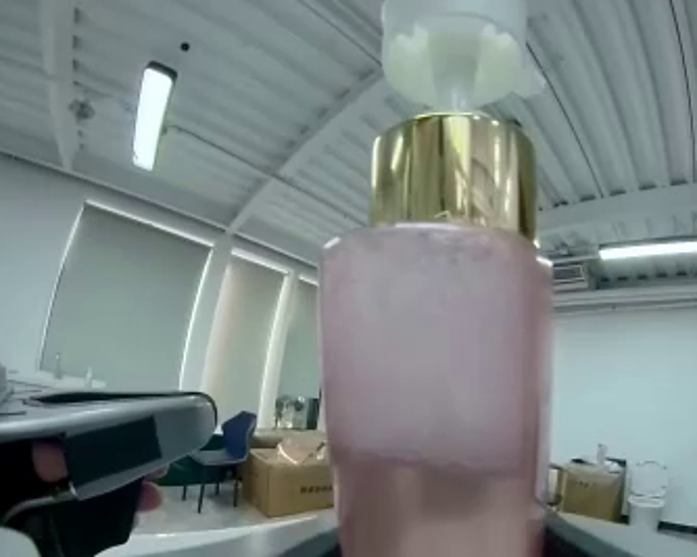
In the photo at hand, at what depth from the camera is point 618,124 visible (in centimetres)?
144.7

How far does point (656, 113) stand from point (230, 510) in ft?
13.807

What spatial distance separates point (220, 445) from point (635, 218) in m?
4.199

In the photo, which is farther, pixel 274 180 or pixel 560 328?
pixel 560 328

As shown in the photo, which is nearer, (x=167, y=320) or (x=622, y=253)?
(x=622, y=253)

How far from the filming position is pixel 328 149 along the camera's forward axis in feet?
8.627

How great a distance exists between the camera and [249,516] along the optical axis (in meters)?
2.239

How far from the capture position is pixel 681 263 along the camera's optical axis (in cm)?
217.8

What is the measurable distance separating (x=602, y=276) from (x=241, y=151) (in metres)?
4.031

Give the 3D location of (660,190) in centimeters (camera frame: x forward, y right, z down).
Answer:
(164.0, 218.3, -82.9)

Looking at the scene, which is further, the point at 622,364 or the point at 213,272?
the point at 213,272

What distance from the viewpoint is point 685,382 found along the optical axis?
74.39 inches

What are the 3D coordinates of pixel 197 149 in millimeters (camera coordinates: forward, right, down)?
(2920, -1372, -1164)

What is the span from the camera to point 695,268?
2100 mm

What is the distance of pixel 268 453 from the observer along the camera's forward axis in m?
2.760

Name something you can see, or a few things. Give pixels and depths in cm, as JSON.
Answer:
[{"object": "bottle", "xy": [435, 434], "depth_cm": 4.6}]

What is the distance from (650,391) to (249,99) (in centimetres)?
451.9

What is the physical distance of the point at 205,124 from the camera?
2611 mm
